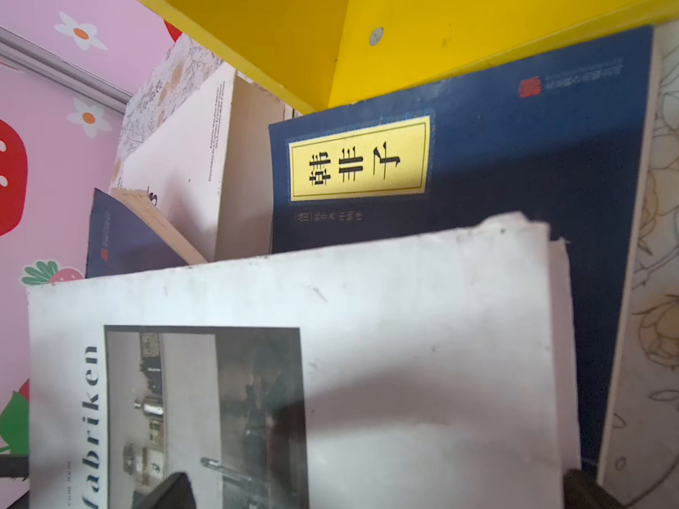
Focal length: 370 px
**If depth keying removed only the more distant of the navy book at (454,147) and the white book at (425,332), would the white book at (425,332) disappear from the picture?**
no

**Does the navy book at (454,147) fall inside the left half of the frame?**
no

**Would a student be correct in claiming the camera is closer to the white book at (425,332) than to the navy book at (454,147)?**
yes

